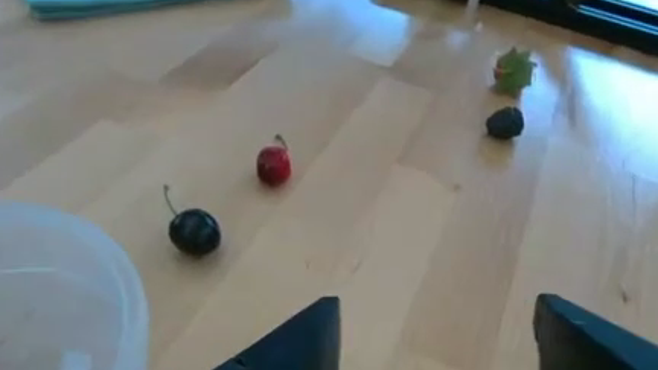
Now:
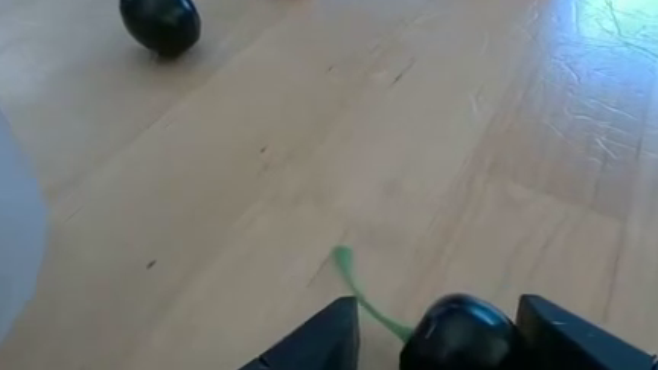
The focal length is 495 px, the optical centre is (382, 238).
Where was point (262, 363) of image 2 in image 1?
on the gripper
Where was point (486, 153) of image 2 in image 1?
[407, 331]
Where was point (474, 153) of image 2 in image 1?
[400, 332]
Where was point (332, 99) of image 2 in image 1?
[311, 290]
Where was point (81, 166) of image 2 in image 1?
[154, 349]
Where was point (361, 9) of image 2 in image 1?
[327, 206]
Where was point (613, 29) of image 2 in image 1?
[495, 222]
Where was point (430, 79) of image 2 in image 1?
[374, 271]
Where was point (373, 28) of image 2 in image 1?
[336, 224]
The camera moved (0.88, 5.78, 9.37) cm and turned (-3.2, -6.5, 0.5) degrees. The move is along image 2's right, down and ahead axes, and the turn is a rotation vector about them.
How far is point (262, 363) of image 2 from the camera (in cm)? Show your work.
Match in image 1: it moves with the camera, so can't triangulate
Depth ≈ 7.5 cm
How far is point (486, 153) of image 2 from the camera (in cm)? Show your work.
Match in image 1: (407, 331)
Lens distortion: small
With the camera's turn undone = (407, 331) rotated by (3.2, 6.5, -0.5) degrees = (464, 303)
Shift in y = 303 - 153 = 150 px
Pixels from centre = 303 - 238 = 65 px
Depth = (focal length * move down - pixels from centre * move ahead) / shift = (495 * 5.78 - 65 * 9.37) / 150 = (2861.1 - 609.05) / 150 = 2252.05 / 150 = 15.0 cm
